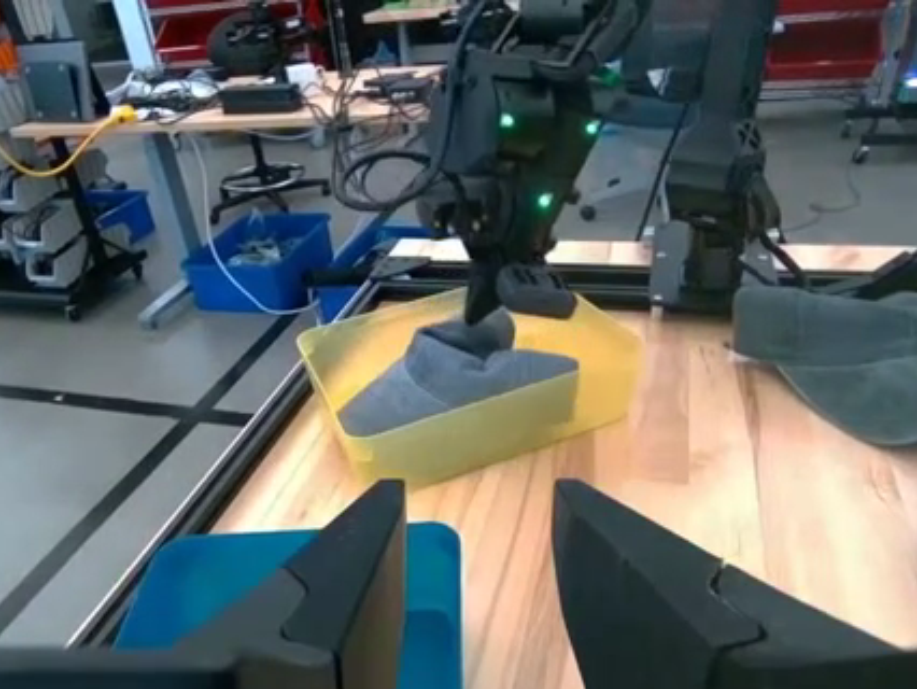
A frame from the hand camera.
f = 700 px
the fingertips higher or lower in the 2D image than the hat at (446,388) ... lower
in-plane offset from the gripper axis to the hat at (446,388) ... right: 0.9 centimetres; down: 11.6 centimetres
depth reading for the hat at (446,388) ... 51.3 centimetres
